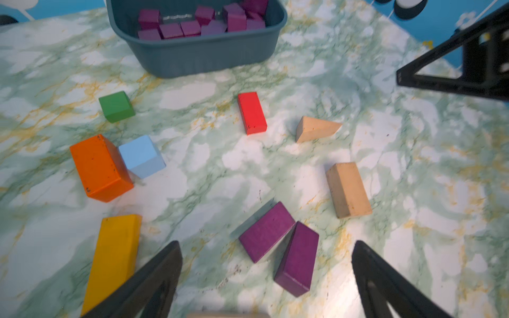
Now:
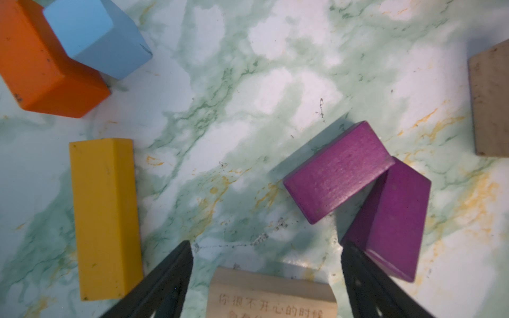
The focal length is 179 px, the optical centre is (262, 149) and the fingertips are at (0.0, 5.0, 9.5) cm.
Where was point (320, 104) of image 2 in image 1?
[259, 193]
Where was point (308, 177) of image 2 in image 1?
[252, 233]
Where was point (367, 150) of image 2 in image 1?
[282, 216]
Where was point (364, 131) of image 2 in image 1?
[280, 206]
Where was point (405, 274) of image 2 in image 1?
[304, 286]
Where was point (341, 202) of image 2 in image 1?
[270, 247]
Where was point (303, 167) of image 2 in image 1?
[249, 227]
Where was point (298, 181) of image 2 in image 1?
[246, 236]
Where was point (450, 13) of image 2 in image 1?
[315, 152]
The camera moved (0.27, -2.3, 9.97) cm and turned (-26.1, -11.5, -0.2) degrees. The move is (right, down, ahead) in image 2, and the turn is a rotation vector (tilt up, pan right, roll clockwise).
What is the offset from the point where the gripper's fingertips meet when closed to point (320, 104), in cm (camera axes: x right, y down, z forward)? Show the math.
In image 1: (259, 193)
Lens distortion: small
Corrected for the turn = (259, 193) rotated by (26.1, 11.5, 0.2) degrees = (296, 110)
Shift in x = 296 - 320 = -24 px
Pixels from centre = 296 - 262 = 34 px
Depth = (focal length * move right - pixels from centre * move ahead) / shift = (179 * 0.27 - 34 * 9.97) / (-24) = (48.33 - 338.98) / (-24) = -290.65 / (-24) = 12.1 cm
Right of the camera: about 3.9 cm
Down from the camera: about -2.8 cm
Offset = (right, down, depth) - fingertips = (3.9, -2.8, 12.1) - (0.0, 5.0, 9.5) = (3.9, -7.8, 2.6) cm
Between the fingers? no
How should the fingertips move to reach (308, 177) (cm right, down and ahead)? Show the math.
In image 1: (252, 233)
Lens distortion: small, but non-square pixels can throw off triangulation
Estimated depth: about 10.4 cm
Right of the camera = (x - centre x) * depth / focal length = (308 - 262) * 10.4 / 179 = 2.7 cm
Down from the camera = (y - centre y) * depth / focal length = (177 - 149) * 10.4 / 179 = 1.6 cm
Offset = (right, down, depth) - fingertips = (2.7, 1.6, 10.4) - (0.0, 5.0, 9.5) = (2.7, -3.4, 0.9) cm
Between the fingers? no
